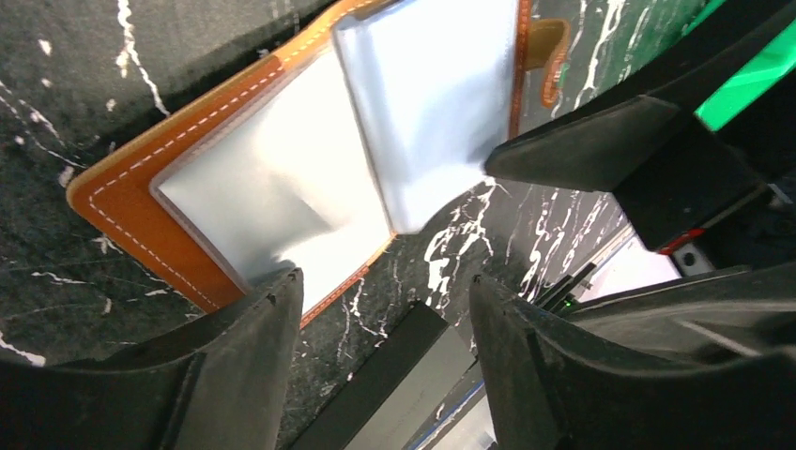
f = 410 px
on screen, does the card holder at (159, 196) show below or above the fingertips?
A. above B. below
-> A
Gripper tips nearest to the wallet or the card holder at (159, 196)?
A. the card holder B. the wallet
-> B
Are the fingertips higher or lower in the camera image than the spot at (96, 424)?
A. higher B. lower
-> A
